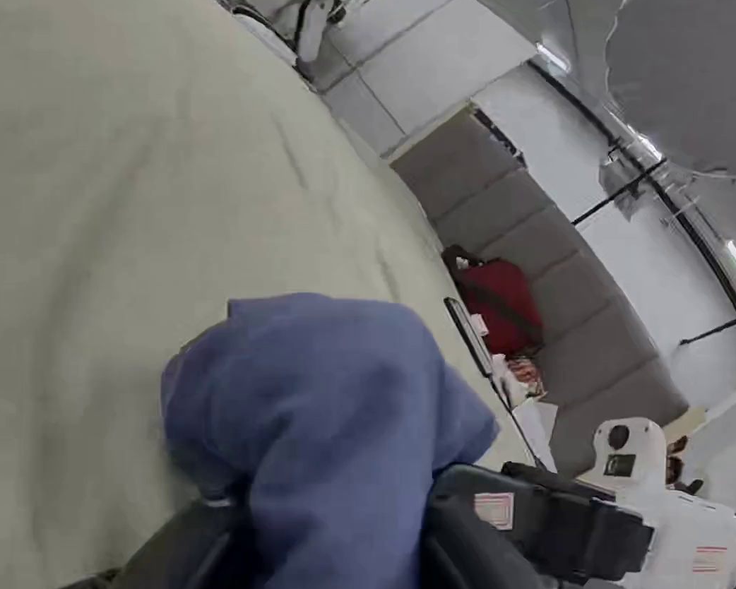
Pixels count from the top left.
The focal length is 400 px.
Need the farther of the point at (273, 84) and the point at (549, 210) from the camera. point at (549, 210)
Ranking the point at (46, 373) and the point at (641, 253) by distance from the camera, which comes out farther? point at (641, 253)
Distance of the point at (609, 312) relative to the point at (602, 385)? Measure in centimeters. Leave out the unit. 17.4
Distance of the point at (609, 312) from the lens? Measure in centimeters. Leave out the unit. 86.5
